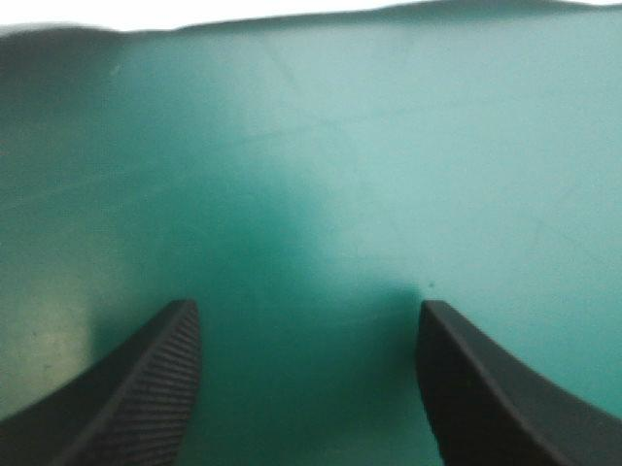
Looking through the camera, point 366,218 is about 0.121 m away.
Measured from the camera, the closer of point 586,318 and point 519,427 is point 519,427.
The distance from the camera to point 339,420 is 0.123 m.
